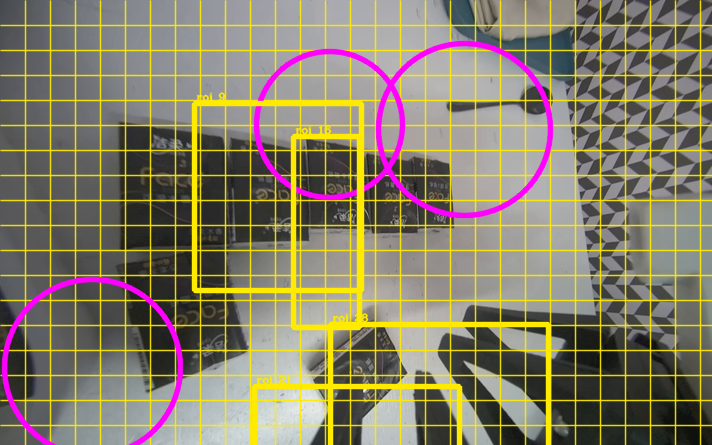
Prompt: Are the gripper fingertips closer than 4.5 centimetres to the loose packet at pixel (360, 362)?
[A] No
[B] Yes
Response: A

